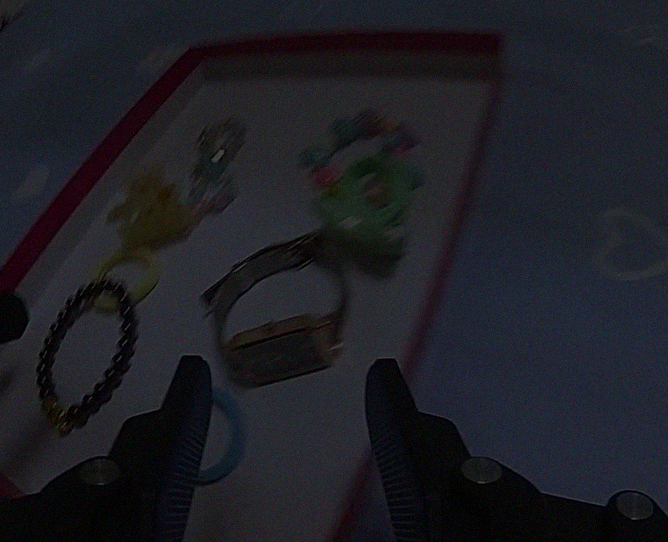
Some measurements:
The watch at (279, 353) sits 18.3 centimeters from the camera.
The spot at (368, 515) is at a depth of 15.2 centimeters.
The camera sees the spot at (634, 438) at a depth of 14.3 centimeters.
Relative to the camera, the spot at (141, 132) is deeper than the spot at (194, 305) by 8.1 centimeters.
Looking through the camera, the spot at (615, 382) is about 15.7 centimeters away.
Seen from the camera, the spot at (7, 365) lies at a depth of 23.3 centimeters.
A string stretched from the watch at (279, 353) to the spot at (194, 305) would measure 6.2 centimeters.
